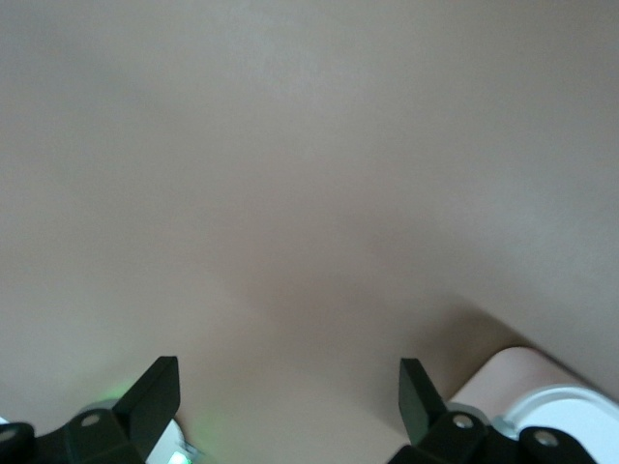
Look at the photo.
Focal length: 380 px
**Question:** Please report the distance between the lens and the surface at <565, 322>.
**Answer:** About 559 mm from the camera.

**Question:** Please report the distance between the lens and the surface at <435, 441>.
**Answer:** About 95 mm from the camera.

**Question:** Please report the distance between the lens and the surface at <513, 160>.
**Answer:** About 510 mm from the camera.

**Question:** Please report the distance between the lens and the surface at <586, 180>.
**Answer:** About 506 mm from the camera.

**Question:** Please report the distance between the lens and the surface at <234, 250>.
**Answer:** About 589 mm from the camera.

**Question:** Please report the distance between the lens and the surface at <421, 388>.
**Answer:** About 123 mm from the camera.

